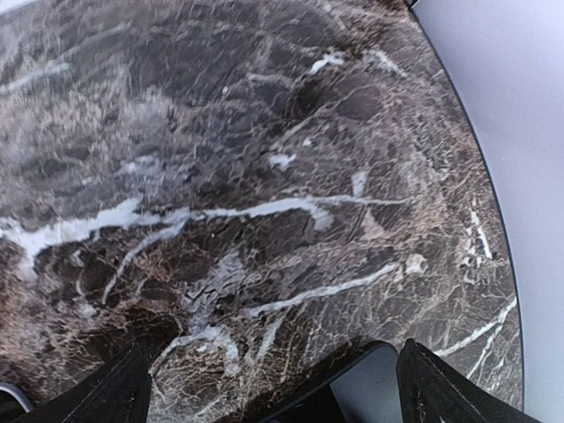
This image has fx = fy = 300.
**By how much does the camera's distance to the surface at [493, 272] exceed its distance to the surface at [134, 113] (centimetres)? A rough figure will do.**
6cm behind.

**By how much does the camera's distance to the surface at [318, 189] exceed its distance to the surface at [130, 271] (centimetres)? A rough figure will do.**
3cm behind.

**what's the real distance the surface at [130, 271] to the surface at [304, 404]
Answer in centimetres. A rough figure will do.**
9cm

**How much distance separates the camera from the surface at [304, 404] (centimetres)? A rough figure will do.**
Close to 12cm.

